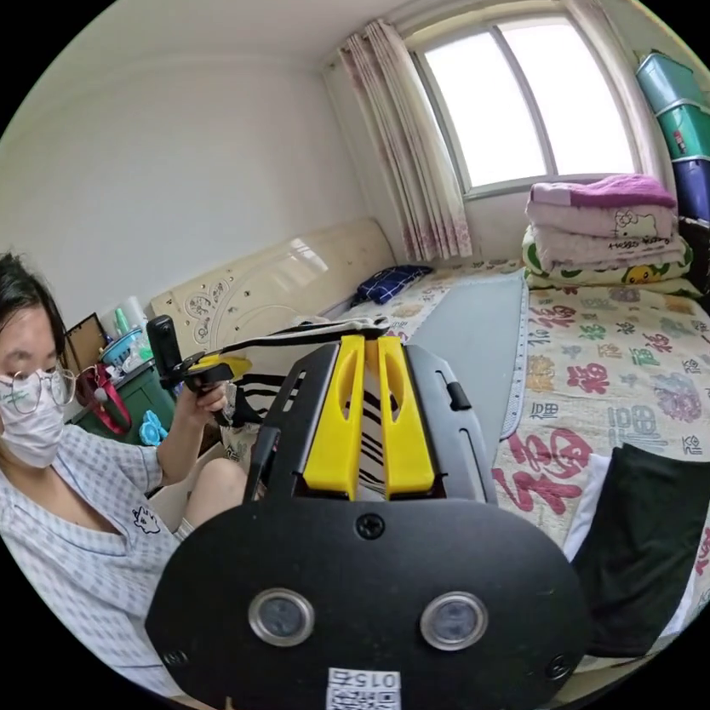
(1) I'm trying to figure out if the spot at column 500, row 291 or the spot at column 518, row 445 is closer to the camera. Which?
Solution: the spot at column 518, row 445
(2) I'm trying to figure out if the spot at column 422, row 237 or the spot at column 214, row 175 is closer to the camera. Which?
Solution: the spot at column 214, row 175
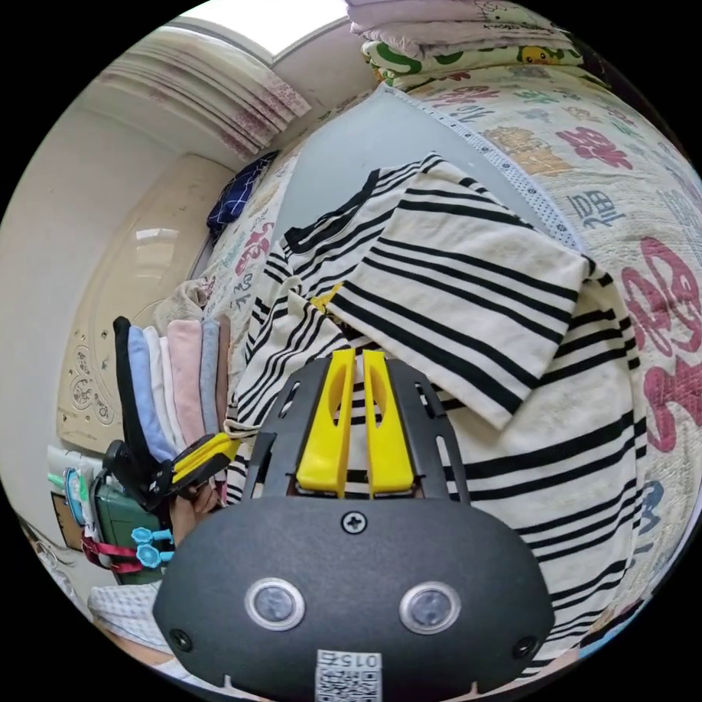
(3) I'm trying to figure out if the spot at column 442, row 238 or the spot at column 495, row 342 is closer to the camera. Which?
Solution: the spot at column 495, row 342
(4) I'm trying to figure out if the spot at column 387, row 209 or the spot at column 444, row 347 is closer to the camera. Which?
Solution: the spot at column 444, row 347
